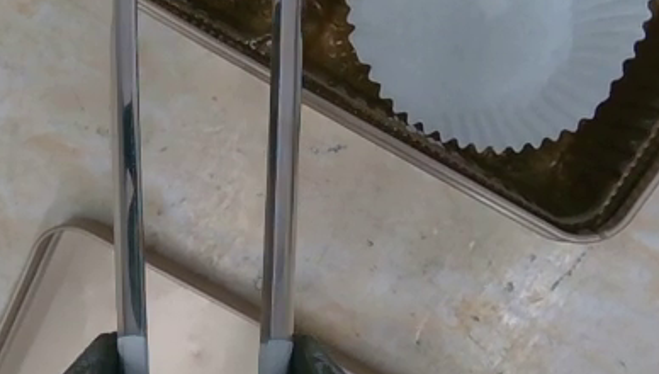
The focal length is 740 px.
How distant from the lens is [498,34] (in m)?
0.236

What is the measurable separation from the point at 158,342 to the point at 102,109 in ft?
0.277

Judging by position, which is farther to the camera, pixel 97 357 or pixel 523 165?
pixel 523 165

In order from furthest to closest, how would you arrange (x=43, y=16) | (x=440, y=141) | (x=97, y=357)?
(x=43, y=16), (x=440, y=141), (x=97, y=357)

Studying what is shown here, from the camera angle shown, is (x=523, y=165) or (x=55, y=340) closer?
(x=523, y=165)

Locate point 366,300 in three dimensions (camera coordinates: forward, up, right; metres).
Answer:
(0.253, -0.039, 0.012)

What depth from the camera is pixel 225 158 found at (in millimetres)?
249

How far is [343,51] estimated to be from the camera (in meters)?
0.222

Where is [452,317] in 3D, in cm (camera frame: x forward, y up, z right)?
(25.3, -4.4, 4.1)

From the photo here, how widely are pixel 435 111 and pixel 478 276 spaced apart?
63 millimetres

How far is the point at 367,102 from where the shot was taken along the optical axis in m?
0.219

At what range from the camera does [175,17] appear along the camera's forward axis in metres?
0.192

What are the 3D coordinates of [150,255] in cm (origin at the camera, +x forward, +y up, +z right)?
(25.0, -2.4, -6.3)

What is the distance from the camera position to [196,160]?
25.0 centimetres

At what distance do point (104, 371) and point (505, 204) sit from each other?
112 millimetres

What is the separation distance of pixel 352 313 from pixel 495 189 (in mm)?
79

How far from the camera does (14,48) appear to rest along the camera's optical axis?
0.247m

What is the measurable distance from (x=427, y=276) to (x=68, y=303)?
127mm

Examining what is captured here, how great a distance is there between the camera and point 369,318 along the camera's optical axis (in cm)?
25.4

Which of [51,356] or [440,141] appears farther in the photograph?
[51,356]

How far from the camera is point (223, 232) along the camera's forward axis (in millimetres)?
252

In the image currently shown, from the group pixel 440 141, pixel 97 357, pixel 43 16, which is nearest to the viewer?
pixel 97 357

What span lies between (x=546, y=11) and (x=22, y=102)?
174mm
